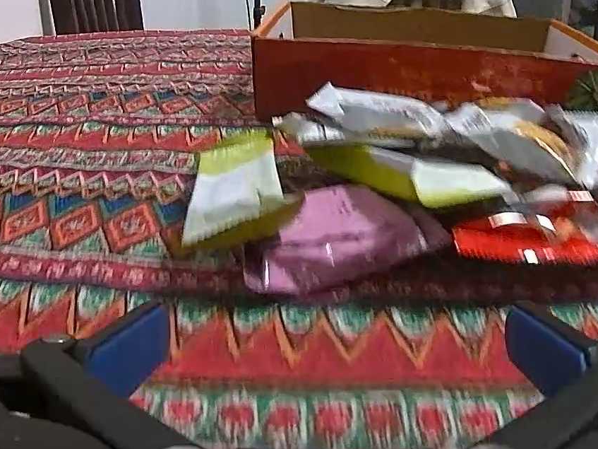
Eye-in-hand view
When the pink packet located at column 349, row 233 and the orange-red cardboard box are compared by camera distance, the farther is the orange-red cardboard box.
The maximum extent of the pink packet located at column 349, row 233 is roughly 8.0 centimetres.
